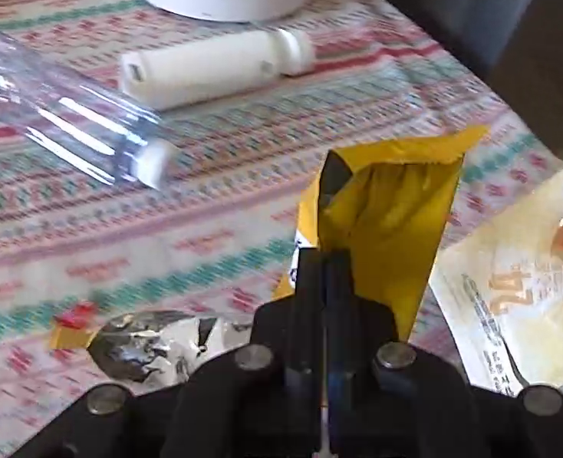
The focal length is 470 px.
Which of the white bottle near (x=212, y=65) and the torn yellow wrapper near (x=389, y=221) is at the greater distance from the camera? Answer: the white bottle
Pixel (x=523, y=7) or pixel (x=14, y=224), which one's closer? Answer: pixel (x=14, y=224)
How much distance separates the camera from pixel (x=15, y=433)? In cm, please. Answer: 21.1 centimeters
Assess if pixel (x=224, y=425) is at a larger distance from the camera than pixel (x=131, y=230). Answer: nope
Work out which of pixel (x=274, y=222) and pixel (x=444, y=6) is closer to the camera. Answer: pixel (x=274, y=222)
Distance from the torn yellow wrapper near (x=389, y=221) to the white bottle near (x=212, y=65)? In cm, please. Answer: 25.9 centimeters
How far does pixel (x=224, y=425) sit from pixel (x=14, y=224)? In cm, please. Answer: 27.2 centimeters
